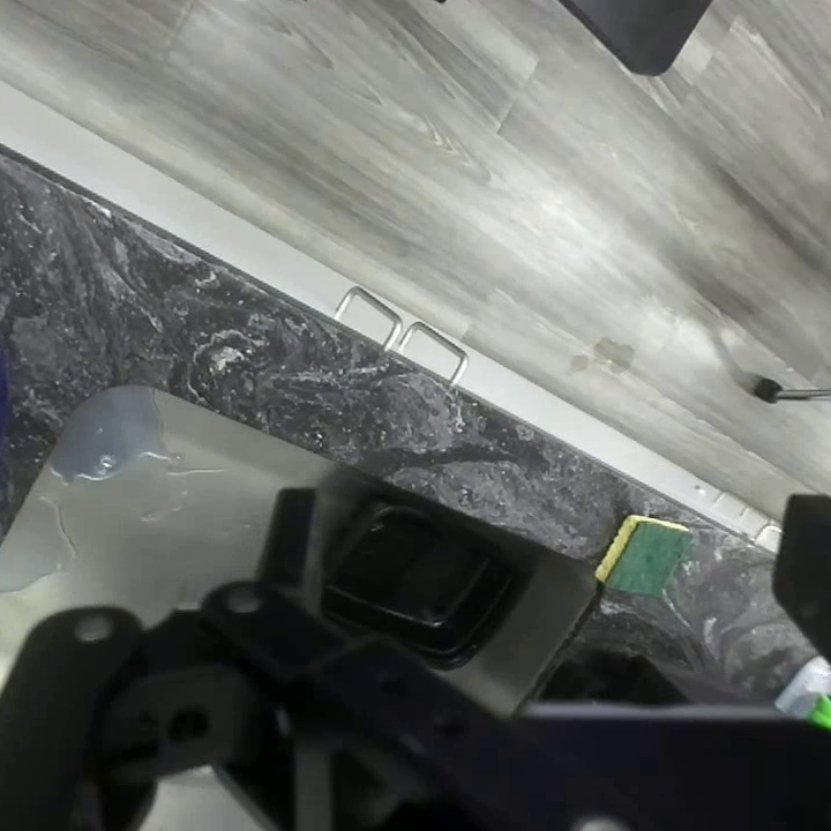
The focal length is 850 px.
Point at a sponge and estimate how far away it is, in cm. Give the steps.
Pixel: (652, 540)
Endpoints: (625, 589), (665, 520)
Apparent size = sqrt((665 - 625)^2 + (589 - 520)^2) = 80 px
Physical size: about 8.0 cm
Depth = focal length * physical size / apparent size = 850 * 8.0 / 80 = 85.0 cm
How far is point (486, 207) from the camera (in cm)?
164.0
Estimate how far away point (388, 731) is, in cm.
8.4
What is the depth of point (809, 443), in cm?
245.1
